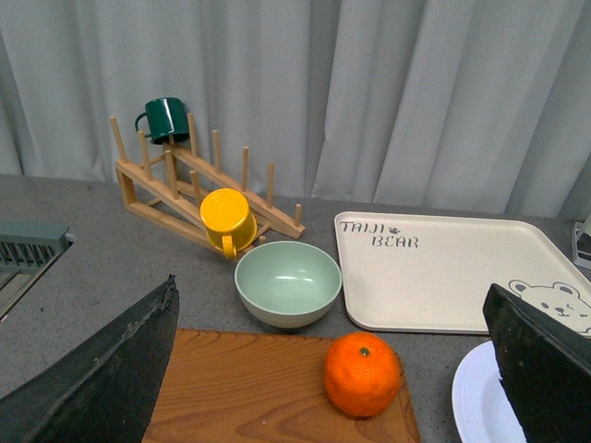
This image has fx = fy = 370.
For the TCP to aim directly at the orange at pixel column 362, row 373, the required in-plane correction is 5.1cm right and 21.4cm down.
The forward distance from the fingertips along the tool axis to the orange at pixel column 362, row 373 is 14.2cm.
